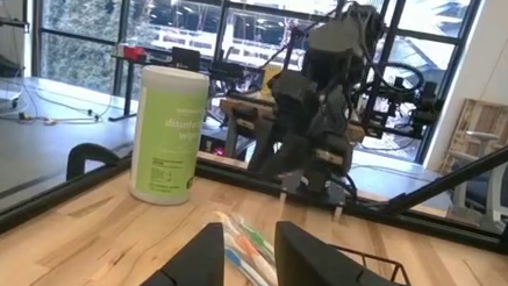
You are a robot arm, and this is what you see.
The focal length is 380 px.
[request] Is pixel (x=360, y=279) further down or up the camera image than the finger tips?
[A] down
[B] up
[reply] [A]
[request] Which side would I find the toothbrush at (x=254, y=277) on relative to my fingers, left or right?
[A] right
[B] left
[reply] [A]
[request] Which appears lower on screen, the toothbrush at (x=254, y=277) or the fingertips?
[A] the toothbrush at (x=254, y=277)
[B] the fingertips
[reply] [A]
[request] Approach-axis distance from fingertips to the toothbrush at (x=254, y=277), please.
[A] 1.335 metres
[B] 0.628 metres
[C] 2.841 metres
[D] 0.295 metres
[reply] [D]
